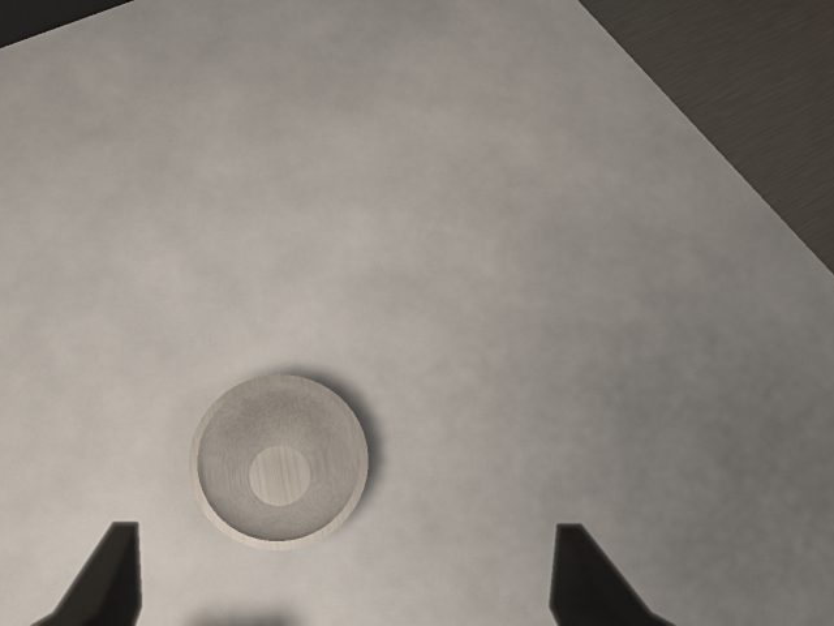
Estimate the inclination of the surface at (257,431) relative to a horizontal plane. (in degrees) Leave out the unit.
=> 47
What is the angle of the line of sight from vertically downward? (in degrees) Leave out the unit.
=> 27
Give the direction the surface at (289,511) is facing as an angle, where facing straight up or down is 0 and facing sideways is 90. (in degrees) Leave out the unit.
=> 45
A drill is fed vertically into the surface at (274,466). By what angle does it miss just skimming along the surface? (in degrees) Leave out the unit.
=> 90
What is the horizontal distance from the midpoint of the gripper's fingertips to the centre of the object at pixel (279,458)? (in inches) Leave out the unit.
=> 4.1
